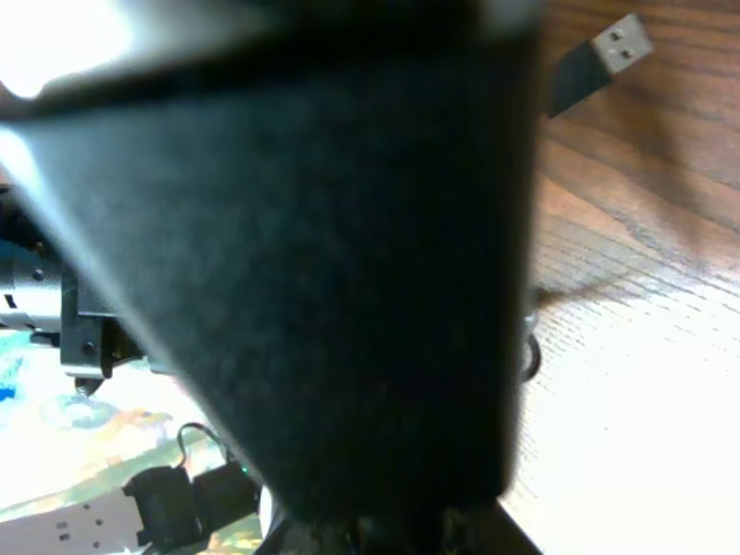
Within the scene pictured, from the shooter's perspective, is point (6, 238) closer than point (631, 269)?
Yes

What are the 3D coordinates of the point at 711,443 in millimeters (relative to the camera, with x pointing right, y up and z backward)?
(139, -67, -198)

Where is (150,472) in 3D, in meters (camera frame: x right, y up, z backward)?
(-0.230, -0.204, -0.527)

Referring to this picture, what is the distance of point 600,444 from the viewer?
0.784ft

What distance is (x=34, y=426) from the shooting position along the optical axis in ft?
3.36

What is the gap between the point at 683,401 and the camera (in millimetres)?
204

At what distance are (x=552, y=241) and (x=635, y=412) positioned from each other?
0.284 ft

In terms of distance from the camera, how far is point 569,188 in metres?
0.23

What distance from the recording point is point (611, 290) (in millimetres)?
221

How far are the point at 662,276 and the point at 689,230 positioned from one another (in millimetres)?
22

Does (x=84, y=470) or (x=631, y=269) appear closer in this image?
(x=631, y=269)

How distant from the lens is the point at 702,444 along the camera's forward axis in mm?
201

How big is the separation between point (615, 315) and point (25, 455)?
120.7 cm

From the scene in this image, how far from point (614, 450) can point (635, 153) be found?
0.14 meters

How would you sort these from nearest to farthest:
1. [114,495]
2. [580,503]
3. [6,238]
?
[6,238], [580,503], [114,495]

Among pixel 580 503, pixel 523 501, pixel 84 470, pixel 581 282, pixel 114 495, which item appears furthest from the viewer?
pixel 84 470

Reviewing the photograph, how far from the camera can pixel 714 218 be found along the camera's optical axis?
0.18 metres

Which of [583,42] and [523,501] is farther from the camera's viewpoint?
[523,501]

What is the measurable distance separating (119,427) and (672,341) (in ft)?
3.90

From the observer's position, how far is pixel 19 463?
103.9 cm

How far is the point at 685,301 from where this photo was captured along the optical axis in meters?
0.20

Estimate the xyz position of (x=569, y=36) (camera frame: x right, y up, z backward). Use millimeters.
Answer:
(88, 106, -216)

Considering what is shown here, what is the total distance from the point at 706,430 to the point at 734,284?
0.06 metres
